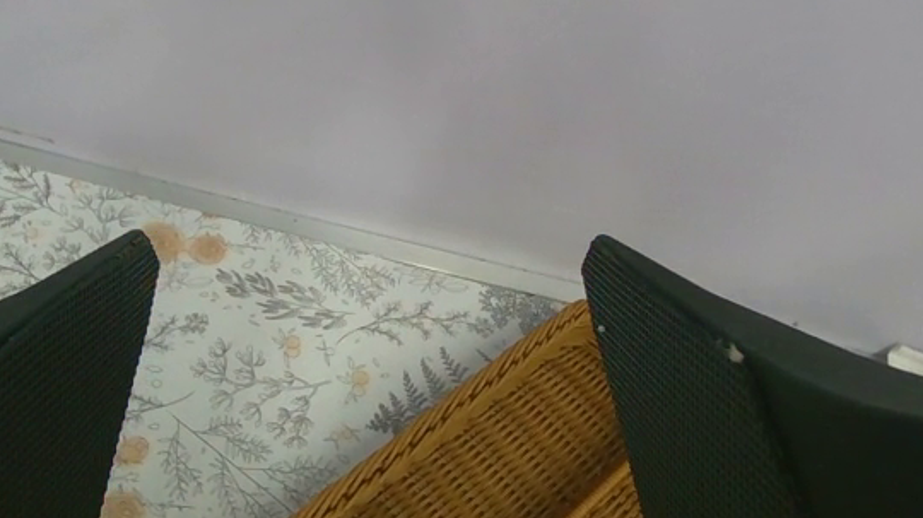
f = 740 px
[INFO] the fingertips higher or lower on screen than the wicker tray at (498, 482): higher
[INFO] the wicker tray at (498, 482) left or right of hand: right
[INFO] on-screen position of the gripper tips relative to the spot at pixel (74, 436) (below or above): above
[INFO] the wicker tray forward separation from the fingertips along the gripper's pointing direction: 7 cm
